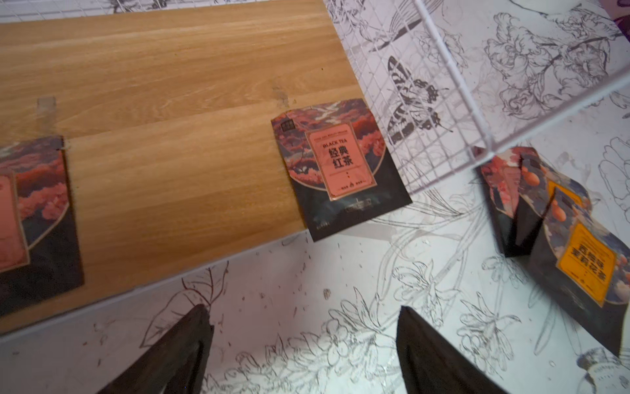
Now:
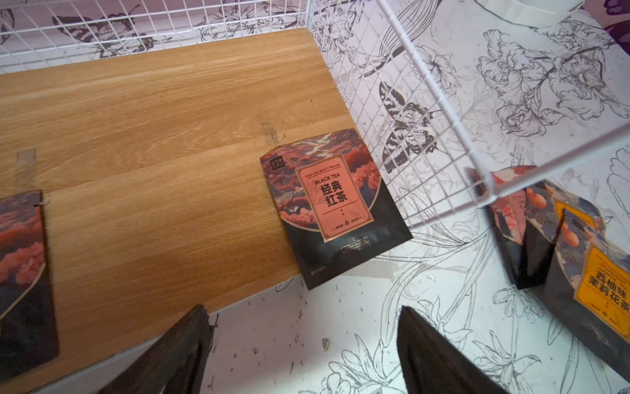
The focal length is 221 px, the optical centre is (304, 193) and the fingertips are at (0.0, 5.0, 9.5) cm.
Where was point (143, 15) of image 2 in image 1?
out of view
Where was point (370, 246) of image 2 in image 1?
[372, 208]
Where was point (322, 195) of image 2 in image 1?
[329, 158]
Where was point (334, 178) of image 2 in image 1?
[341, 143]
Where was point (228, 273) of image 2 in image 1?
[239, 223]
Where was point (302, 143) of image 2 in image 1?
[312, 109]
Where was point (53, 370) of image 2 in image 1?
[80, 296]
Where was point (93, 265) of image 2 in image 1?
[113, 208]
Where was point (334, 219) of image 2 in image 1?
[340, 180]
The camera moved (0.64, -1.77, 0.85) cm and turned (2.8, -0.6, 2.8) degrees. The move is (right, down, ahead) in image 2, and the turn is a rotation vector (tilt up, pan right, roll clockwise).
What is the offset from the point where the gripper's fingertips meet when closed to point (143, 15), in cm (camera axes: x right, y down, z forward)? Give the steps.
Match in image 1: out of view, so can't triangulate
Depth ≈ 19.2 cm
Right of the camera ≈ -14.0 cm
Down from the camera ≈ -14.6 cm
From the fingertips = (right, down, depth) - fingertips = (-14.0, -14.6, 19.2) - (0.0, 5.0, 9.5) = (-14.0, -19.6, 9.7) cm
Between the fingers? no
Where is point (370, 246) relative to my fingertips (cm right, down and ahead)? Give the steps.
Match in image 1: (372, 208)
Lens distortion: small
Without the rotation = (372, 208) rotated by (-2.8, 0.6, -2.8) degrees = (376, 216)
Parallax in y = 216 - 246 = -30 px
Pixels from centre = 216 - 193 = 23 px
Depth = (focal length * move down - pixels from centre * move ahead) / parallax = (221 * (-1.77) - 23 * 0.85) / (-30) = (-391.17 - 19.55) / (-30) = -410.72 / (-30) = 13.7 cm
Right of the camera ≈ 4.1 cm
Down from the camera ≈ 3.1 cm
From the fingertips = (right, down, depth) - fingertips = (4.1, 3.1, 13.7) - (0.0, 5.0, 9.5) = (4.1, -1.9, 4.2) cm
Between the fingers? no
